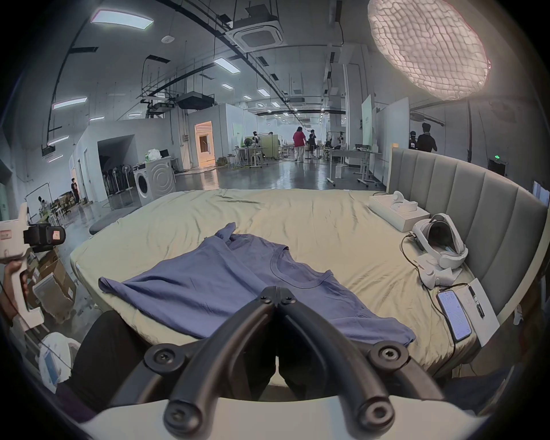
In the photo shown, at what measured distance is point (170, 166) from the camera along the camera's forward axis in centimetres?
251.6

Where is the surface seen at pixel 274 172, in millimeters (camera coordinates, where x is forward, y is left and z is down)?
(4708, 3, -1421)

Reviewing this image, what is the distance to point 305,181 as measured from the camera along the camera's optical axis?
3.60 m

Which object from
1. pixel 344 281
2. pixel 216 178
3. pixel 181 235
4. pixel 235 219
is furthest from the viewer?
pixel 216 178

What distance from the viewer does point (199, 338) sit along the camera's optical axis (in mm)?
252

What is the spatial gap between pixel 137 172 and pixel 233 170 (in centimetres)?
369.5

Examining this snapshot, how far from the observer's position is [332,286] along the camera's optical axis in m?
0.36

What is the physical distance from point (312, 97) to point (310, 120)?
1.18 m

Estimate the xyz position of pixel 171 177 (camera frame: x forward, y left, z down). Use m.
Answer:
(2.608, 1.937, -0.798)

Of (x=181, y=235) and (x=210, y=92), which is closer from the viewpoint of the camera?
(x=181, y=235)

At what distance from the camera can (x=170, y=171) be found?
2543 millimetres

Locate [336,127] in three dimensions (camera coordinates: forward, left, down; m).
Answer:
(6.112, -2.712, -4.055)

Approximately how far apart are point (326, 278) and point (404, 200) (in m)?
0.67

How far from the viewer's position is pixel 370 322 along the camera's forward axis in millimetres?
246

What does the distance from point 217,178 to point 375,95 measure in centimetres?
640.7

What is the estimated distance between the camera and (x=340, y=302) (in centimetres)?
31.6

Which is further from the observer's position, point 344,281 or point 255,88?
point 255,88

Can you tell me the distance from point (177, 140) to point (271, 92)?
4.86 meters

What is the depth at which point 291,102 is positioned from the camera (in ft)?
20.54

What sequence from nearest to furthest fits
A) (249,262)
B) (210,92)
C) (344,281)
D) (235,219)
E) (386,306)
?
(386,306), (344,281), (249,262), (235,219), (210,92)

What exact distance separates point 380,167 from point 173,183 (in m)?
4.49

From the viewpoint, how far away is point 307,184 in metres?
3.33

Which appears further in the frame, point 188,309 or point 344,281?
point 344,281
